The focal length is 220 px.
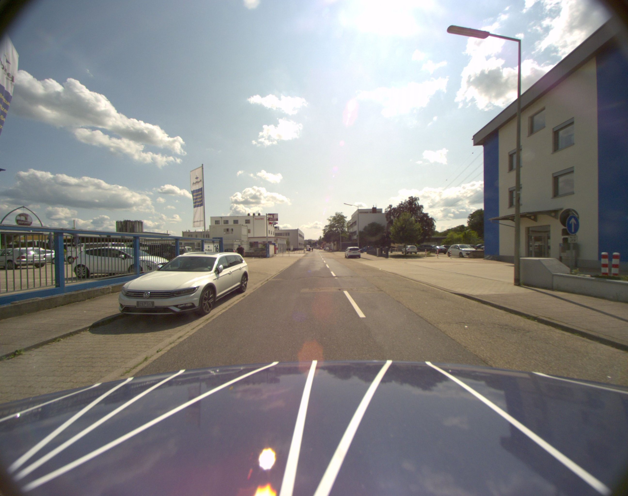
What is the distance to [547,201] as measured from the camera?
15283mm

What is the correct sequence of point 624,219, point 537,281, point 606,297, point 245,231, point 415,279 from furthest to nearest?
point 245,231 > point 624,219 > point 415,279 > point 537,281 > point 606,297

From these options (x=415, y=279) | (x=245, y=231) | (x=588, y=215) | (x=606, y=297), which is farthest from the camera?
(x=245, y=231)

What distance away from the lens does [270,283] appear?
1082cm

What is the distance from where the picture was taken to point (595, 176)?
1244 centimetres

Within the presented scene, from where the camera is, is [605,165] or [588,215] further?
[588,215]

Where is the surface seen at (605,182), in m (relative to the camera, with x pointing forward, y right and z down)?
(11.96, 15.75, -3.69)

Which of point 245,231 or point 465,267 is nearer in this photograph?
point 465,267

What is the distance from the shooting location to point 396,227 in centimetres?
2790

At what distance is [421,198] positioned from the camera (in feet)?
200

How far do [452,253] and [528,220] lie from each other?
311 inches

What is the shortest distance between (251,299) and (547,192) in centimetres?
2059

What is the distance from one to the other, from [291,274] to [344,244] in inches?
2257

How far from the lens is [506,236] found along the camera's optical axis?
19.1 meters

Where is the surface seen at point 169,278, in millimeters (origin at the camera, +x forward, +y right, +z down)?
(5587, -3685, 705)

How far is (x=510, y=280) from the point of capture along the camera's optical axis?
8983 mm

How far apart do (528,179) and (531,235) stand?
14.1ft

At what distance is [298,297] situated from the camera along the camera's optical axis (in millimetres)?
7476

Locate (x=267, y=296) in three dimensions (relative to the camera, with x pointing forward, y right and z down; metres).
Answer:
(7.82, -1.70, 1.64)

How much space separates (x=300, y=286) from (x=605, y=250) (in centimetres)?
1675

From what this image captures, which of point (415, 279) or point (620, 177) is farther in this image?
point (620, 177)

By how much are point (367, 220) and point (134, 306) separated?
234ft

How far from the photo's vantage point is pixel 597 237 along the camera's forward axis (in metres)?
12.4
